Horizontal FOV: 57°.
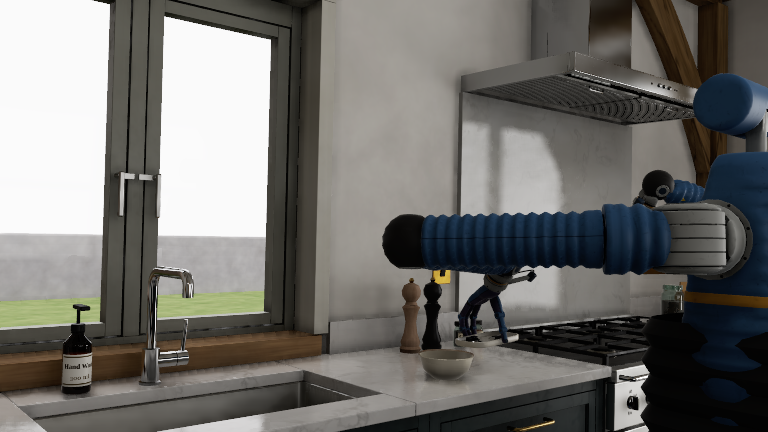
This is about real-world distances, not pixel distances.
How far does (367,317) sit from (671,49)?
2140 mm

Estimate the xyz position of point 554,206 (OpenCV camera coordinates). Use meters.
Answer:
(0.700, -0.039, 2.893)

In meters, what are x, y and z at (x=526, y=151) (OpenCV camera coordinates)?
(0.562, -0.254, 2.779)

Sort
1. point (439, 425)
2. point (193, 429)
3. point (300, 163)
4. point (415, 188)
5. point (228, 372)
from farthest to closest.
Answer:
1. point (415, 188)
2. point (300, 163)
3. point (228, 372)
4. point (439, 425)
5. point (193, 429)

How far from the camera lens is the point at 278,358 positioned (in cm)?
204.0

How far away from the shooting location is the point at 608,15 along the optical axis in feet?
8.88

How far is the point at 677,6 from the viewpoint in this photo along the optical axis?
3586 mm

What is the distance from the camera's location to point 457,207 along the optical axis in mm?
2552

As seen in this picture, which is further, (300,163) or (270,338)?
(300,163)

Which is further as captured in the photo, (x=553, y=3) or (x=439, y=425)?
(x=553, y=3)

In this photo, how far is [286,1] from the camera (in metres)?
2.19

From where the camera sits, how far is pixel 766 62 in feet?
11.67

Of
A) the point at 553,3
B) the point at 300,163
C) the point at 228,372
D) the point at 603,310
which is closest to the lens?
the point at 228,372

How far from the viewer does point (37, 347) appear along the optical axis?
1749 millimetres

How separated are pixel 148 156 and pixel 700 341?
1439mm

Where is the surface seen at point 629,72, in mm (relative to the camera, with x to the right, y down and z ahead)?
(834, -488, 2396)

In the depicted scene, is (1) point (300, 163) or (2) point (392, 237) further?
(1) point (300, 163)

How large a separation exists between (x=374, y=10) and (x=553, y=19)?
82.3cm

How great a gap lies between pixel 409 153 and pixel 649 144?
156.3 centimetres

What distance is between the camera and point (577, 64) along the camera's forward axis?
7.234 ft

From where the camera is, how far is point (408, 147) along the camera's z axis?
240.7 centimetres

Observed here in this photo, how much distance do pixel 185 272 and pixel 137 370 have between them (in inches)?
15.08

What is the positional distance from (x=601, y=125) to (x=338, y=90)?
4.658 ft
